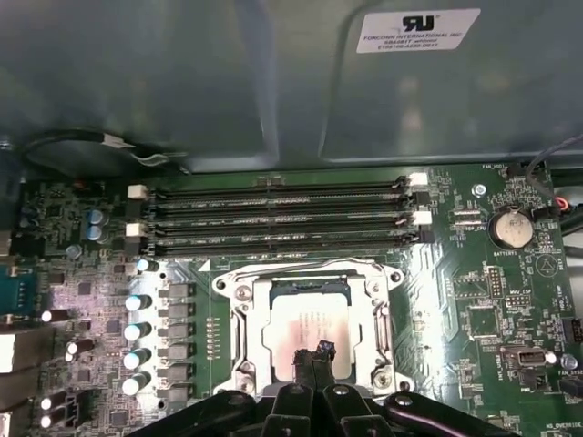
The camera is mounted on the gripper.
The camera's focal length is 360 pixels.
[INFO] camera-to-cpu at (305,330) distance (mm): 185
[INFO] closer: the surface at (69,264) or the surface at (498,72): surface at (498,72)
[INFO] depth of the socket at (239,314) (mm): 190
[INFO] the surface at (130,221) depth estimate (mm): 191
